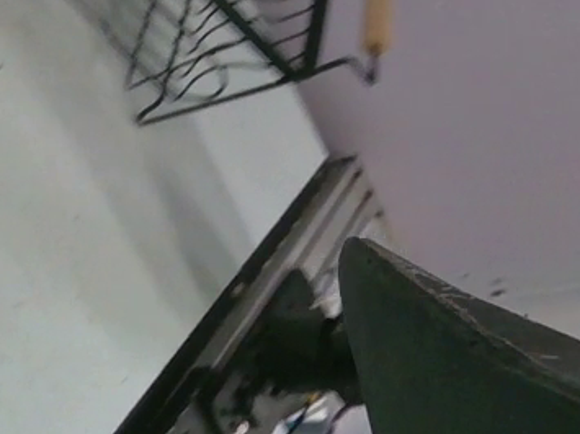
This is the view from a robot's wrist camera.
Compute the depth of the spot at pixel x=72, y=374 in camera coordinates. No need to be exact. Answer: 45 cm
So how far away from us is the spot at pixel x=317, y=250 in this picture? No need to be exact. Answer: 75 cm
Estimate depth: the spot at pixel x=268, y=265. No need to be exact. Answer: 67 cm
How far away does the spot at pixel x=275, y=348 sit from the point where this was shot? No need to be exact. Answer: 61 cm
Give the depth of the spot at pixel x=464, y=41 relative to the camera. No need to be exact. Answer: 75 cm
how far between the spot at pixel x=275, y=348 and the spot at pixel x=464, y=41
No need to be exact. Answer: 37 cm
Which is closer to where the photo was taken from, the spot at pixel x=497, y=57 or the spot at pixel x=38, y=346? Answer: the spot at pixel x=38, y=346
